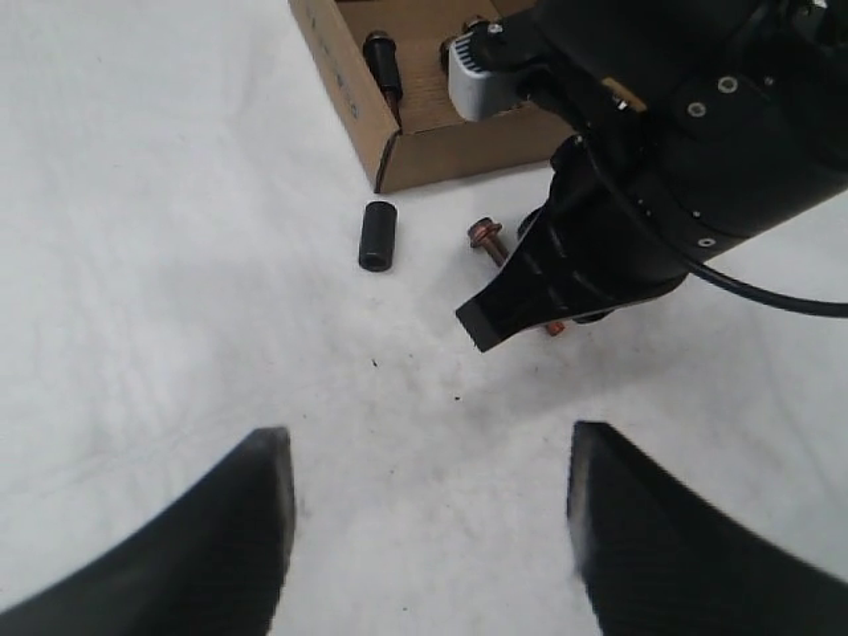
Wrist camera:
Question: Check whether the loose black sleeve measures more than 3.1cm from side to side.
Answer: Nope

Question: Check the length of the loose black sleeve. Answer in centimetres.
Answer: 3.8

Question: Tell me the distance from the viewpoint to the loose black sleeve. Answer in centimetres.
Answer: 33.4

